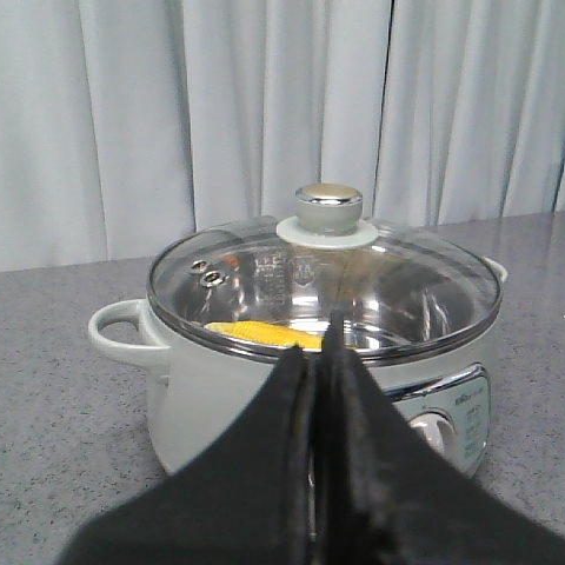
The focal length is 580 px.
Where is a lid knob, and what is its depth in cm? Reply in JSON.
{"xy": [328, 208], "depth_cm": 36.7}
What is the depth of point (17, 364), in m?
0.541
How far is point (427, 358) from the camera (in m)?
0.312
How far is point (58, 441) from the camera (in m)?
0.441
